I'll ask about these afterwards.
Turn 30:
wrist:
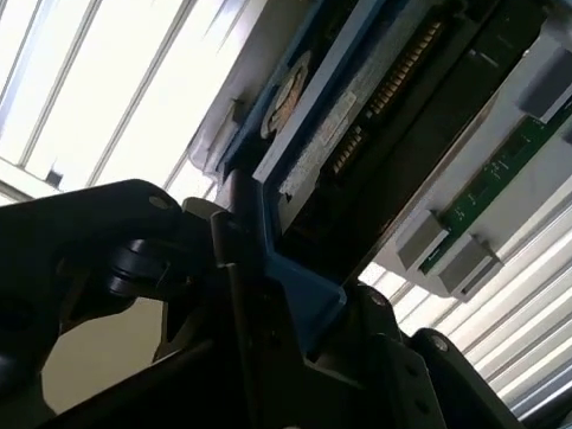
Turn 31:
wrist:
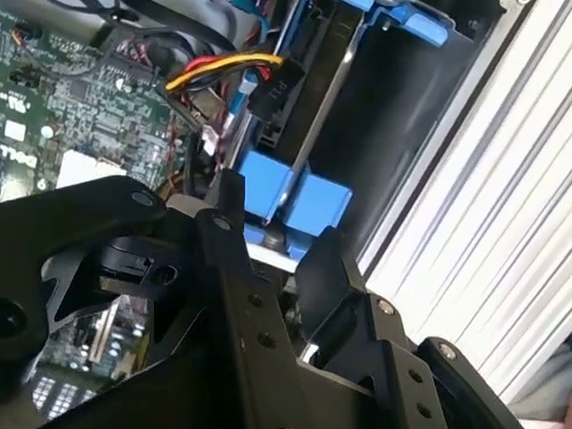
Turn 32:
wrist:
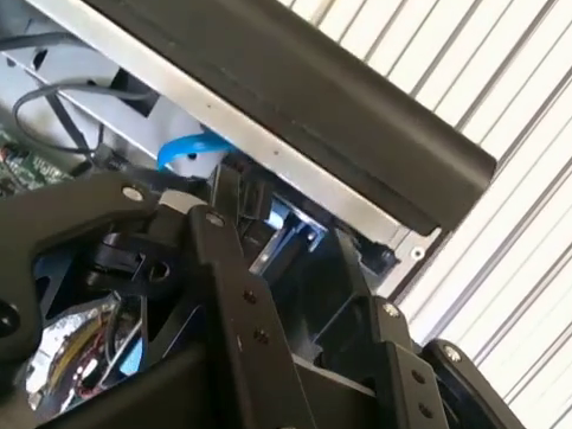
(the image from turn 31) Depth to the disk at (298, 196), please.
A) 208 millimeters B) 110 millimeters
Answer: A) 208 millimeters
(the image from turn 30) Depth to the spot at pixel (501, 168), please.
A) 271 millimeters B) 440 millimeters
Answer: A) 271 millimeters
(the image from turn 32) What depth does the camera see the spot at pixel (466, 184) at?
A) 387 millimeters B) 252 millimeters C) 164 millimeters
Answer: C) 164 millimeters
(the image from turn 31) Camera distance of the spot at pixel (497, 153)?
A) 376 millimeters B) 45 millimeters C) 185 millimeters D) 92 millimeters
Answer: A) 376 millimeters
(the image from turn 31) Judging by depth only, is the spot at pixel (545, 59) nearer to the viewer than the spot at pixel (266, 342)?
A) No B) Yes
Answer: A) No
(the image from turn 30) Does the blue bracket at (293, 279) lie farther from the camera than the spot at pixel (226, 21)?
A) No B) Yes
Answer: A) No
